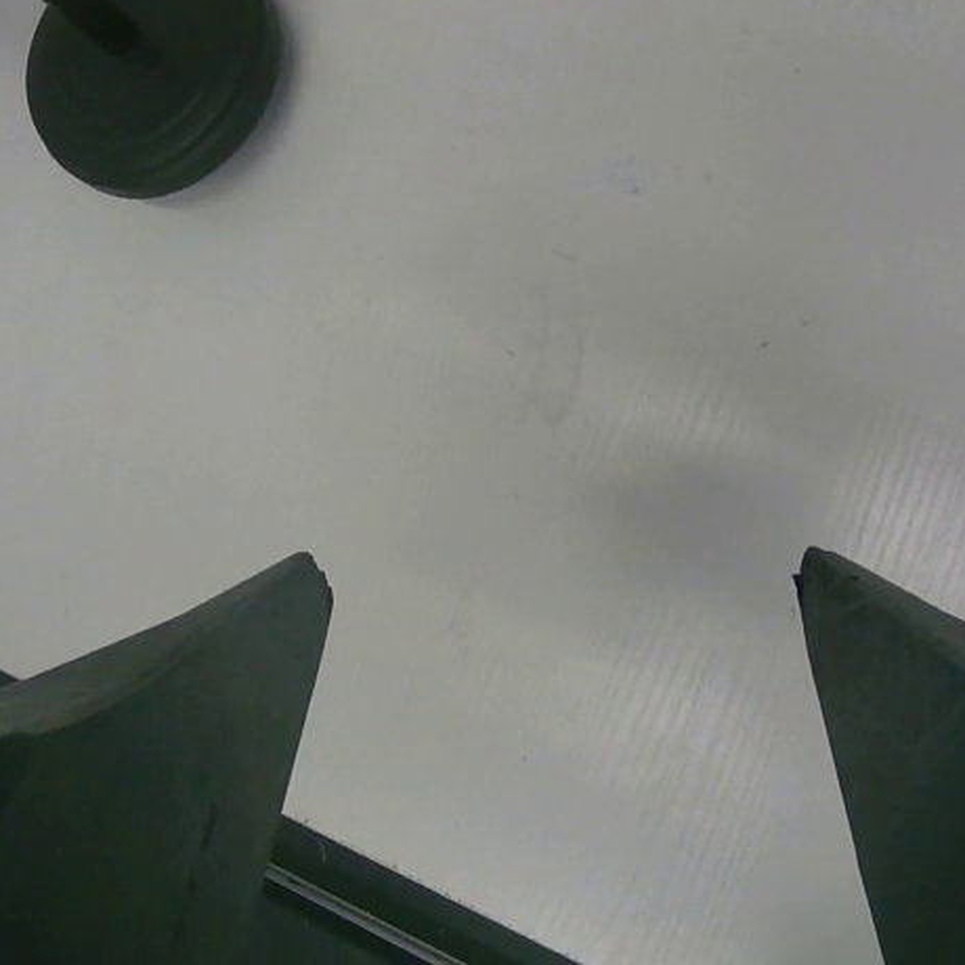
the black disc-based phone stand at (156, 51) offset from the jaw tips along pointing direction = 26 cm.
hand lateral shift for the black disc-based phone stand = Left 17 cm.
